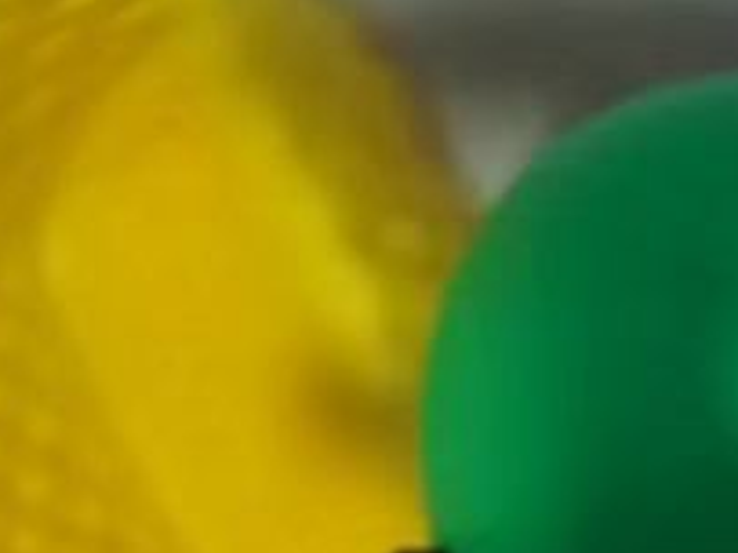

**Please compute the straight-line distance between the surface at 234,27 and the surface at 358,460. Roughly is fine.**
Estimated: 0.16 meters.

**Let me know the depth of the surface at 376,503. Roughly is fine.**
Close to 0.39 meters.

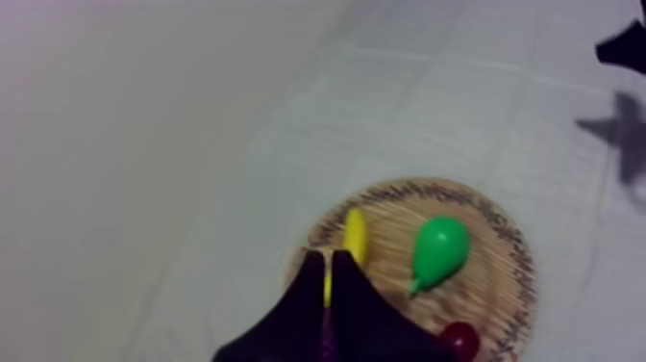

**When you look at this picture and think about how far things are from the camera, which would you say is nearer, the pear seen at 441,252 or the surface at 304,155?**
That would be the pear seen at 441,252.

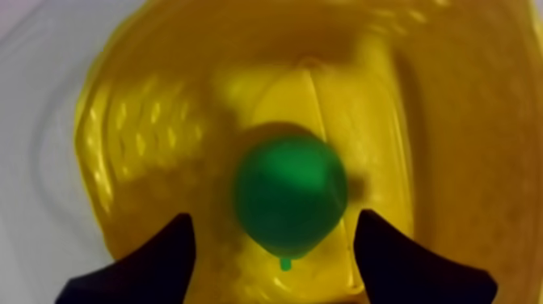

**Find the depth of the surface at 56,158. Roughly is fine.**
Roughly 0.28 meters from the viewpoint.

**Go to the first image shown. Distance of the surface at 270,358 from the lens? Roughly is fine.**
Depth: 0.40 meters.

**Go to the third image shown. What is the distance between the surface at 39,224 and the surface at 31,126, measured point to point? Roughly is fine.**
That's roughly 0.12 meters.

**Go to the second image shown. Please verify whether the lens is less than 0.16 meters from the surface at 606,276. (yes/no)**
no

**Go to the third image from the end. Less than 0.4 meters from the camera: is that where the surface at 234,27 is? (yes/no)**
yes

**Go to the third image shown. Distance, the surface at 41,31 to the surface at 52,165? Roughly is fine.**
Close to 0.15 meters.

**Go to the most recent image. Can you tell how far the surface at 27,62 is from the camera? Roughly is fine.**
Close to 0.27 meters.

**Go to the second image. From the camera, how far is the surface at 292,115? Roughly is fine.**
Somewhere near 0.71 meters.

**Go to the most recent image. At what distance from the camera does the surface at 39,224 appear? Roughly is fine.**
I'd say 0.30 meters.

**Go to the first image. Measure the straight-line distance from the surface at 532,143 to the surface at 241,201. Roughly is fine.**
Roughly 0.09 meters in a straight line.

